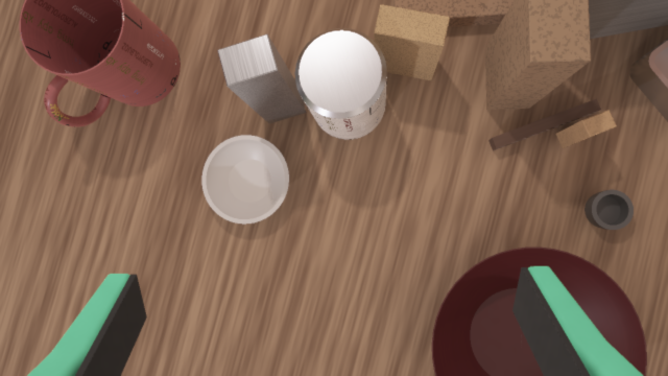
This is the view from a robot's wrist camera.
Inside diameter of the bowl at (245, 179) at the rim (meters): 0.078 m
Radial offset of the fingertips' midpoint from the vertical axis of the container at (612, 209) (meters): 0.225 m
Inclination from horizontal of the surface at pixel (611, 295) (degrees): 60°
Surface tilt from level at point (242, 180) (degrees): 0°
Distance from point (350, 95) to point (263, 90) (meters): 0.070 m
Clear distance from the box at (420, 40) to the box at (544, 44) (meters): 0.048 m
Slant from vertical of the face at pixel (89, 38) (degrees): 1°
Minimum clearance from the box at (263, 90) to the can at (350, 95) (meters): 0.007 m
